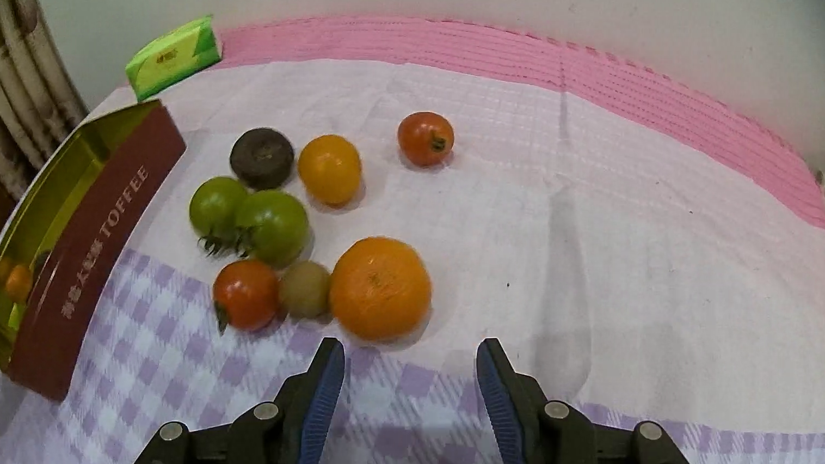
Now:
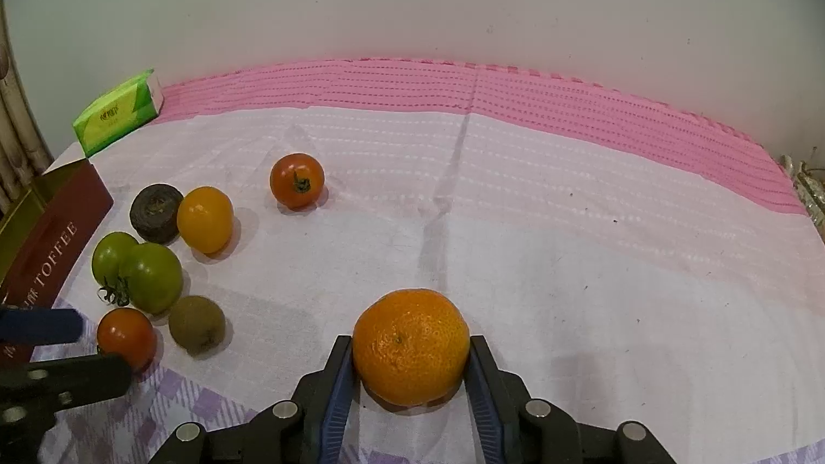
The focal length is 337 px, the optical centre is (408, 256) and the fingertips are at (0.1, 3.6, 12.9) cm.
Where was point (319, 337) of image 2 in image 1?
[470, 293]
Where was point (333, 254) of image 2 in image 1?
[471, 214]
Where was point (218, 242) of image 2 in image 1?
[348, 193]
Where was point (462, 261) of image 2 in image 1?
[587, 233]
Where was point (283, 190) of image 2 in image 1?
[416, 147]
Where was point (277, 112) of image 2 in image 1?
[370, 65]
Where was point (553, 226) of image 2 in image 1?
[647, 209]
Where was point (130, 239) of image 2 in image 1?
[237, 185]
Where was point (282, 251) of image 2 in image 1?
[417, 208]
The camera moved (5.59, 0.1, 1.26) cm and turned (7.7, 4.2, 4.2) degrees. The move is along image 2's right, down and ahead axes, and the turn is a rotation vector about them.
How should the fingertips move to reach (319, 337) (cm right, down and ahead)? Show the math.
Same point in image 1: (470, 293)
Lens distortion: small
Corrected for the turn = (470, 293) rotated by (-7.7, -4.2, -4.2) degrees = (450, 335)
Parallax in x = 450 - 319 = 131 px
Pixels from centre = 450 - 408 = 42 px
Depth = (focal length * move right - pixels from centre * move ahead) / parallax = (337 * 5.59 - 42 * 1.26) / 131 = (1883.83 - 52.92) / 131 = 1830.91 / 131 = 14.0 cm
Right of the camera: about -3.9 cm
Down from the camera: about 3.5 cm
From the fingertips = (right, down, depth) - fingertips = (-3.9, 3.5, 14.0) - (0.1, 3.6, 12.9) = (-4.0, -0.1, 1.1) cm
Would closing now pinch that exact spot? maybe
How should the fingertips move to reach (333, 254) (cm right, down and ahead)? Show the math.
Same point in image 1: (471, 214)
Lens distortion: small
Corrected for the turn = (471, 214) rotated by (-7.7, -4.2, -4.2) degrees = (444, 256)
Parallax in x = 444 - 333 = 111 px
Pixels from centre = 444 - 408 = 36 px
Depth = (focal length * move right - pixels from centre * move ahead) / parallax = (337 * 5.59 - 36 * 1.26) / 111 = (1883.83 - 45.36) / 111 = 1838.47 / 111 = 16.6 cm
Right of the camera = (x - centre x) * depth / focal length = (333 - 408) * 16.6 / 337 = -3.7 cm
Down from the camera = (y - centre y) * depth / focal length = (254 - 256) * 16.6 / 337 = -0.1 cm
From the fingertips = (right, down, depth) - fingertips = (-3.7, -0.1, 16.6) - (0.1, 3.6, 12.9) = (-3.8, -3.7, 3.7) cm
Would closing now pinch that exact spot? no
